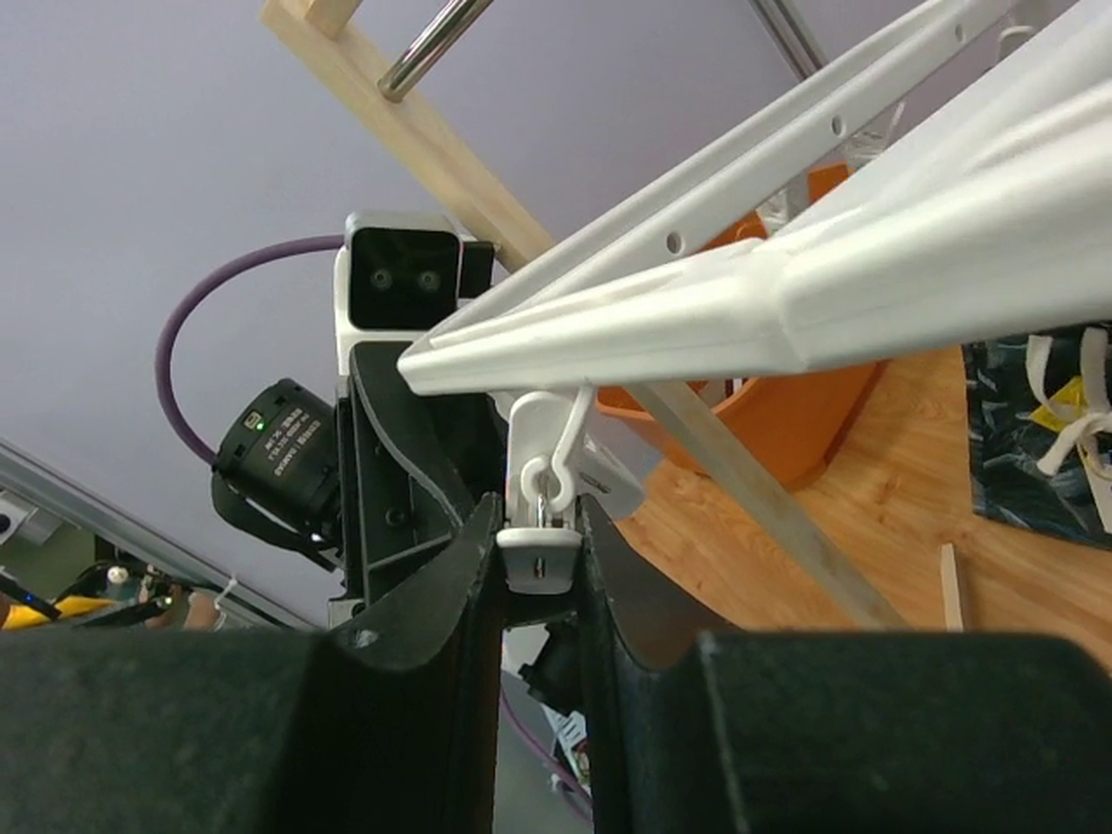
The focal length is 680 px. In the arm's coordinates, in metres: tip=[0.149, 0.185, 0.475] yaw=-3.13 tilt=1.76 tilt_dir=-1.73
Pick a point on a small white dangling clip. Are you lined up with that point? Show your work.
Small white dangling clip: at (542, 560)
Where the gripper would land, going straight down: below the picture
Gap right in the picture ≈ 0.007 m
Gap up in the picture ≈ -0.026 m (measured in the arm's xy plane; from this camera angle, the point appears above the landing spot)
Picture right, in the arm's axes = (cos(yaw), sin(yaw)) = (cos(-3.13), sin(-3.13)) = (-1.000, -0.012)
Picture up, in the arm's axes = (-sin(yaw), cos(yaw)) = (0.012, -1.000)
Move = gap right × picture right + gap up × picture up = 0.007 × (-1.000, -0.012) + (-0.026) × (0.012, -1.000) = (-0.007, 0.026) m
Goal = tip + move = (0.149, 0.185) + (-0.007, 0.026) = (0.142, 0.211) m
Distance to move = √((-0.007)² + 0.026²) = 0.027 m
Lined up (within 0.02 m)? 0.027 ≥ 0.02, so no
